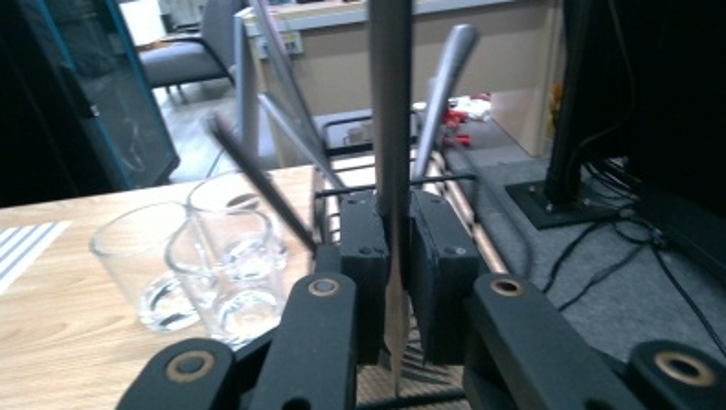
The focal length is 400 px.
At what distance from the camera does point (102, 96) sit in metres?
1.581

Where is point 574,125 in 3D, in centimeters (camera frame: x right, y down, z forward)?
(69.9, -26.2, 132.0)

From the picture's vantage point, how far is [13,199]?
1373mm

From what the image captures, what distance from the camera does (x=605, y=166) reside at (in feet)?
4.608

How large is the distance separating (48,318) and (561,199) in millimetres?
1510

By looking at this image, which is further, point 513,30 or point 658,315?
point 513,30

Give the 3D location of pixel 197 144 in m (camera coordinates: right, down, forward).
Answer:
(-1.038, -0.381, 2.485)

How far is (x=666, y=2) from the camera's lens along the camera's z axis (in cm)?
103.0

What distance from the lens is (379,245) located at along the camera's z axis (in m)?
0.080

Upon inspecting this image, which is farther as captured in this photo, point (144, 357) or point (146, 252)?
point (144, 357)

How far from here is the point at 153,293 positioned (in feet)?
0.981

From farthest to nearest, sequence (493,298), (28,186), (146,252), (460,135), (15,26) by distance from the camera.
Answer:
(460,135), (28,186), (15,26), (146,252), (493,298)

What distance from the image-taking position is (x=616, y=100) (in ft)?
4.117

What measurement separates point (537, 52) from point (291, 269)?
5.375ft

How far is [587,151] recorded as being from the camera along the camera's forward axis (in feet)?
4.503

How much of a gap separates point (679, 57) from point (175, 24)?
195.36 inches

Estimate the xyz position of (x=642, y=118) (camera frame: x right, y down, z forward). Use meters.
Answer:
(0.828, -0.257, 1.181)

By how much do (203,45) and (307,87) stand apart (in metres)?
1.889

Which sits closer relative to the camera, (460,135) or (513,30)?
(513,30)

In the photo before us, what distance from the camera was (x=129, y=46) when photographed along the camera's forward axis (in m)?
1.776

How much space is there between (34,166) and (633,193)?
203.5 cm

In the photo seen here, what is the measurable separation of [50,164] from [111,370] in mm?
1369

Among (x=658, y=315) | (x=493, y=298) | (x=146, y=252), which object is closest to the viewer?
(x=493, y=298)
